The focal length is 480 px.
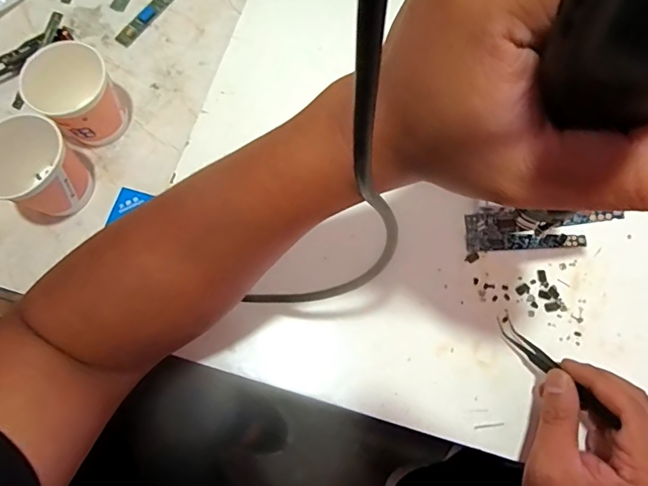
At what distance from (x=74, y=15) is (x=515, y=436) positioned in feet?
1.845

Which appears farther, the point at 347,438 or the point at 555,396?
the point at 347,438

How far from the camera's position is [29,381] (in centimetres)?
26.1

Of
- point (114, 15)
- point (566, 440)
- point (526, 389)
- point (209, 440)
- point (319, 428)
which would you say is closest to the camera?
point (566, 440)

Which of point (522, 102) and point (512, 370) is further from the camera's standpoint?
point (512, 370)

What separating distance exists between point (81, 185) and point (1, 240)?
87 millimetres

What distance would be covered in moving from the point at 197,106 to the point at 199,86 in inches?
1.00

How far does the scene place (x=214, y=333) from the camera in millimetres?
379

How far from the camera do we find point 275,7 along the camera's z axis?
1.599ft

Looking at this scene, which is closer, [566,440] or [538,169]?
[538,169]

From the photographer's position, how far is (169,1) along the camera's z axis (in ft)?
1.601

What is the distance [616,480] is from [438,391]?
12.1 cm

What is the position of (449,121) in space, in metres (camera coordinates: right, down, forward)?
(0.039, -0.038, 0.147)

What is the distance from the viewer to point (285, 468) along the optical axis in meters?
0.938

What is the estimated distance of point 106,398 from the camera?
293mm

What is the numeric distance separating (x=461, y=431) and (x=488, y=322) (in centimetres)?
8.5

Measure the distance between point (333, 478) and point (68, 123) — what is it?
0.835 meters

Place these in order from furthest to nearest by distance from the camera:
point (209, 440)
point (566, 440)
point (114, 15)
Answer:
point (209, 440) → point (114, 15) → point (566, 440)

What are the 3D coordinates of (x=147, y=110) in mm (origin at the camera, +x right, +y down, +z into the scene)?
(-169, -127, 449)

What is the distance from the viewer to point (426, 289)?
1.282 feet

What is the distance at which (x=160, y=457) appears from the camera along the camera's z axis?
544 mm

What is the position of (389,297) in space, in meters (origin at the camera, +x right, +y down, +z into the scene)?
(0.053, 0.044, 0.389)

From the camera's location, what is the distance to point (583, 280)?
39.4 centimetres
